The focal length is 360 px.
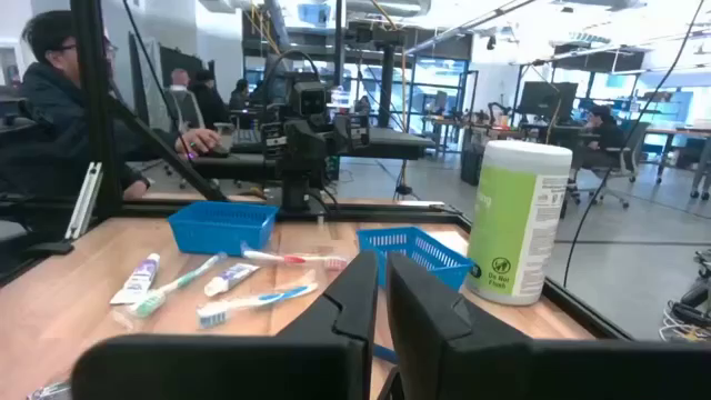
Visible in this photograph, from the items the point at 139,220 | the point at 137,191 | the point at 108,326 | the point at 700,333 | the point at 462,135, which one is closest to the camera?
the point at 108,326

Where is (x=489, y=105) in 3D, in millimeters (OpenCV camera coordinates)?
(1873, -1328, 4923)

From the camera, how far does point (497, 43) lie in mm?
4880

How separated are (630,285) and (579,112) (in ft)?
9.738

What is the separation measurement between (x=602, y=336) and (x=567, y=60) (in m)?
5.549

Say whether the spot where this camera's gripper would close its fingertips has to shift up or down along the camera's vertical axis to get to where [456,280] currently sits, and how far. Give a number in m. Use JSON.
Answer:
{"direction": "down", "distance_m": 0.084}

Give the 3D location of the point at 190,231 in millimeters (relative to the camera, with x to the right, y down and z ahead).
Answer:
(-251, 46, 556)

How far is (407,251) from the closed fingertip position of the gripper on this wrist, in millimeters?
500

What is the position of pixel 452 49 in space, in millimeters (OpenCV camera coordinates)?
(1376, -2095, 4934)

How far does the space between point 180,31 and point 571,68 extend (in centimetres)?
512.8

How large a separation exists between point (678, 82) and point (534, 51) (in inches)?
71.73

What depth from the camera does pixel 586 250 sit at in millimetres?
3038

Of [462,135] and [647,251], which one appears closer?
[647,251]

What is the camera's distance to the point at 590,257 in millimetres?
2908

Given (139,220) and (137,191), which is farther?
(137,191)

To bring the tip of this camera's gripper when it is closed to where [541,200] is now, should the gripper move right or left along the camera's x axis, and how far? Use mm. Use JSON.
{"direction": "right", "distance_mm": 223}

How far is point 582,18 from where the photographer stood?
15.350ft

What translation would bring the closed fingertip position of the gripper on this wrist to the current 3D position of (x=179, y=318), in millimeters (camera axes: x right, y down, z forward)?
(-207, 113, 297)

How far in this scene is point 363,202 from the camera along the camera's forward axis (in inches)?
35.19

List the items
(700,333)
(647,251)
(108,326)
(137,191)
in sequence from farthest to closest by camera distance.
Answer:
(647,251), (700,333), (137,191), (108,326)

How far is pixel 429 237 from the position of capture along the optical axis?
0.567 m

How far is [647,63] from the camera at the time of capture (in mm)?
4739

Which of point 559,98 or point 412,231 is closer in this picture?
point 412,231

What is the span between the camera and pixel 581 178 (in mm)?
4740

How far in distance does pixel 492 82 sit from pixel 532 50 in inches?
25.23

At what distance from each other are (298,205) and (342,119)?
0.242 metres

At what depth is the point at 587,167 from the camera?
4.465m
